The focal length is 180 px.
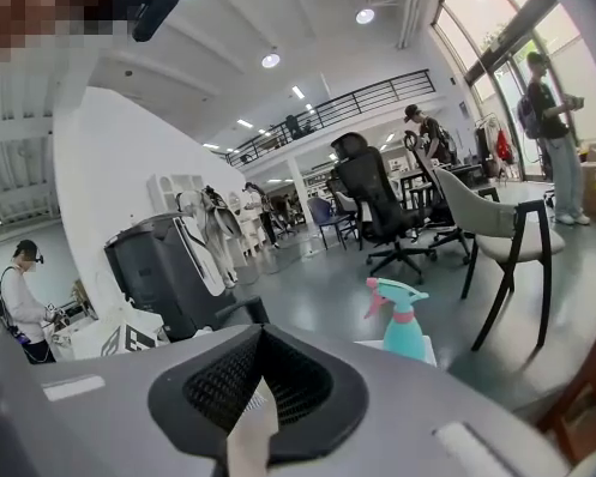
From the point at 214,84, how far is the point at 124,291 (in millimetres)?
6917

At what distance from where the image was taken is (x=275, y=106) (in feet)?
21.956

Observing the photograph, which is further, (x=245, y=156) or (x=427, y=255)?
(x=245, y=156)

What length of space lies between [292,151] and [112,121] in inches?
196.65

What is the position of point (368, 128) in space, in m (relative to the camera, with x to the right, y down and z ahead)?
(2.186, -3.199, 4.825)

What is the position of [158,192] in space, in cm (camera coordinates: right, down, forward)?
(-199.7, -67.9, 210.4)

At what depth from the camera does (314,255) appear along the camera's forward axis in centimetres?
266.0

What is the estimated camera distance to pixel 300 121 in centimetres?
564.8

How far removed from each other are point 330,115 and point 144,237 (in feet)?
21.014

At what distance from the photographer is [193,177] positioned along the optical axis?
2.757 m

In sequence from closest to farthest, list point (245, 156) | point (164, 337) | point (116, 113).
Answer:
point (164, 337) → point (116, 113) → point (245, 156)

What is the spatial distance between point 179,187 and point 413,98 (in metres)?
6.290

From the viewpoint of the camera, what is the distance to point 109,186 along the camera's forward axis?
4.869 ft

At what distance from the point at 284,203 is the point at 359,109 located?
3.765 metres

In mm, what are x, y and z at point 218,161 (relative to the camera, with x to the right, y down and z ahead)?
(-1815, -1835, 3767)

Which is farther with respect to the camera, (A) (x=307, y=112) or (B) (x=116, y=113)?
(A) (x=307, y=112)

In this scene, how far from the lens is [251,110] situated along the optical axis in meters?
6.350

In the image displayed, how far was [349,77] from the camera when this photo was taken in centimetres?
472.7

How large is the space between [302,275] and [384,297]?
1.862 meters

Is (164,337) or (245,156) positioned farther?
(245,156)

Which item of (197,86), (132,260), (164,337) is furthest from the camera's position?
(197,86)

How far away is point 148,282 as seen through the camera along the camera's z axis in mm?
1010

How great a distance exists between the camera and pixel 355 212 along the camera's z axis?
2522 mm
